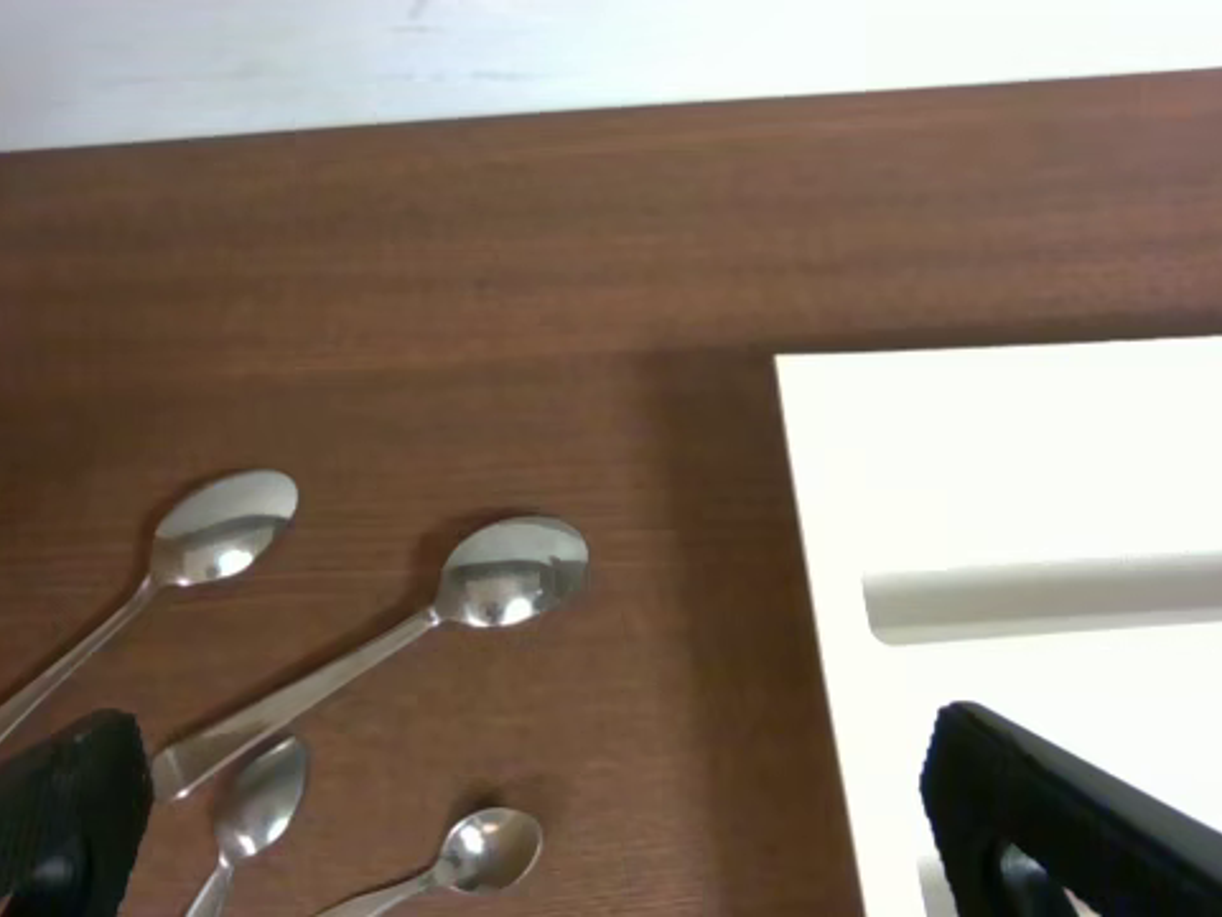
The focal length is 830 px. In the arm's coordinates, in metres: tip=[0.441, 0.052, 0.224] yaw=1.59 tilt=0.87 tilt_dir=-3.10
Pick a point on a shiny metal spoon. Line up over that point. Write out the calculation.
Shiny metal spoon: at (266, 793)
Going straight down, the gripper lands at: (553, 803)
Offset right in the image ≈ -0.106 m
Offset up in the image ≈ 0.002 m
Image right, in the arm's axes = (cos(yaw), sin(yaw)) = (cos(1.59), sin(1.59)) = (-0.019, 1.000)
Image up, in the arm's axes = (-sin(yaw), cos(yaw)) = (-1.000, -0.019)
Move = offset right × image right + offset up × image up = -0.106 × (-0.019, 1.000) + 0.002 × (-1.000, -0.019) = (0.000, -0.106) m
Goal = tip + move = (0.441, 0.052) + (0.000, -0.106) = (0.441, -0.054) m
Length of the move = √(0.000² + (-0.106)²) = 0.106 m
Lined up already (within 0.02 m)? 0.106 ≥ 0.02, so no
